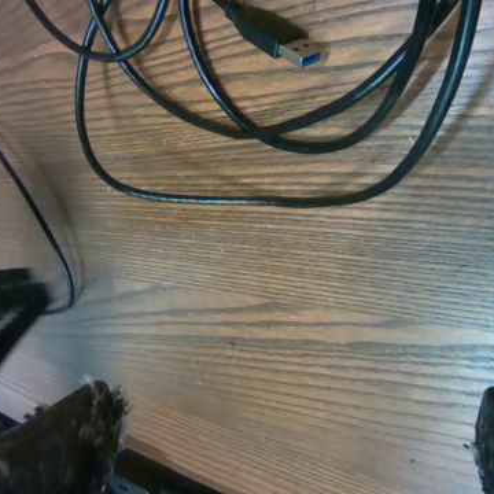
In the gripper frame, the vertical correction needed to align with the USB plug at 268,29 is 7.6 centimeters up.
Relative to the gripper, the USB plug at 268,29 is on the left.
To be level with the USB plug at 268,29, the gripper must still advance 13.5 centimeters.
